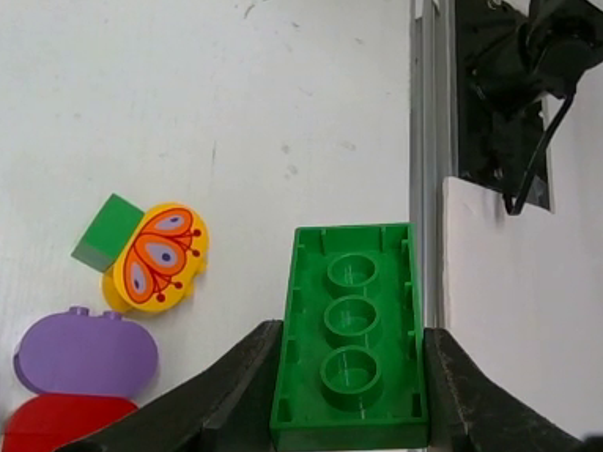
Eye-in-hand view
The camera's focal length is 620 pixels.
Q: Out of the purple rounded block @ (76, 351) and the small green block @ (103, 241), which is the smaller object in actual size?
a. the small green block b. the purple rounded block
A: a
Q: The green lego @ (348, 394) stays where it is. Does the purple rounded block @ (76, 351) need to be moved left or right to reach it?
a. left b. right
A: b
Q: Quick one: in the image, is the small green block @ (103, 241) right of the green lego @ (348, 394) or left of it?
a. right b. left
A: b
